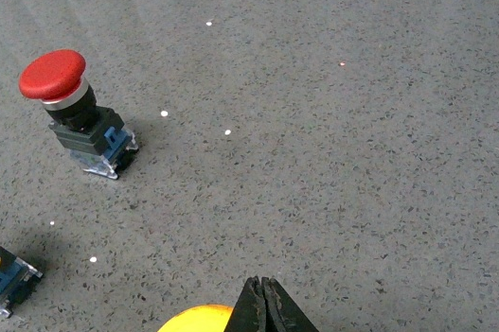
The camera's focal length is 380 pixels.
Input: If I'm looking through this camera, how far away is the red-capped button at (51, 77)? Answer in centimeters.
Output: 19.4 centimeters
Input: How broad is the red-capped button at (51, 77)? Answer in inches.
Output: 1.4 inches
